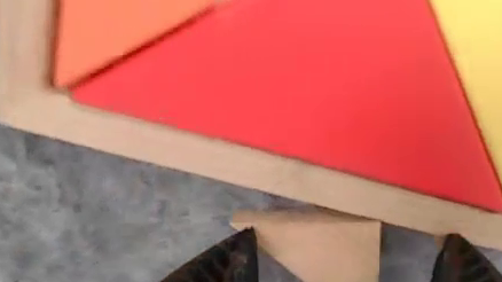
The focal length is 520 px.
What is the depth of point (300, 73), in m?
0.099
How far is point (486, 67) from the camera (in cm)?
10.1
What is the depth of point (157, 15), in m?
0.093
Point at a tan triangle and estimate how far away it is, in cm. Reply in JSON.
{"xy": [329, 258], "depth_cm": 12.2}
